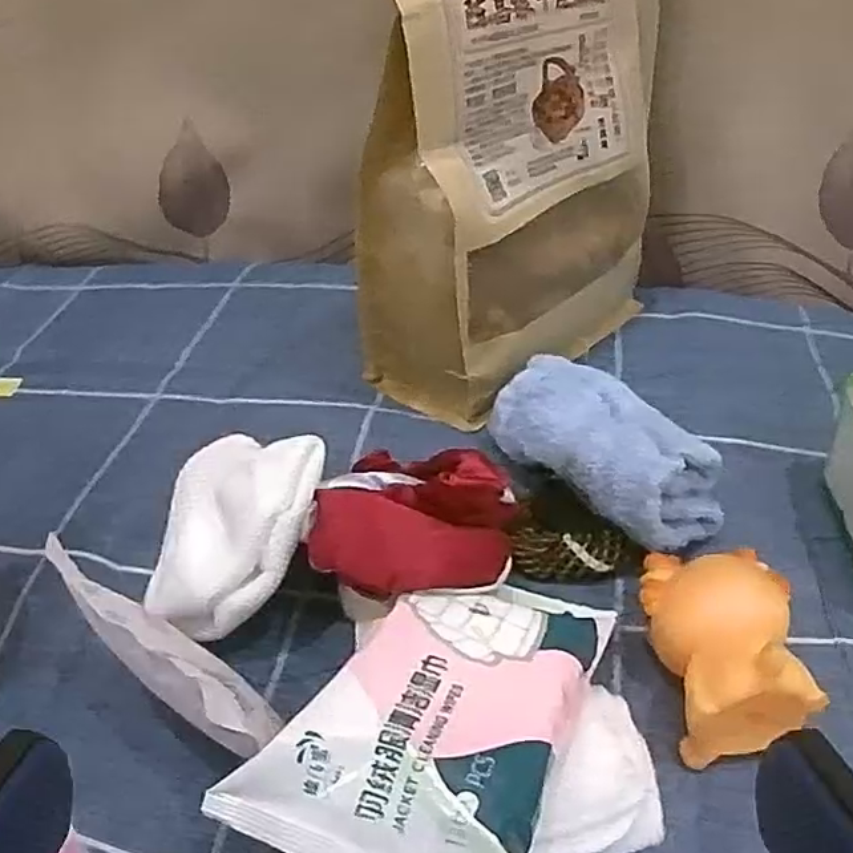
Sanity check: how long is the light-blue towel at (569, 420) really? Give it in inches. Leave out the unit. 4.4
In the actual world, the wipes packet at (407, 780) is how far from the light-blue towel at (569, 420)? Give it in inches. Leave out the unit. 7.2
Please compare the wipes packet at (407, 780) and the light-blue towel at (569, 420) and say which is nearer to the camera. wipes packet
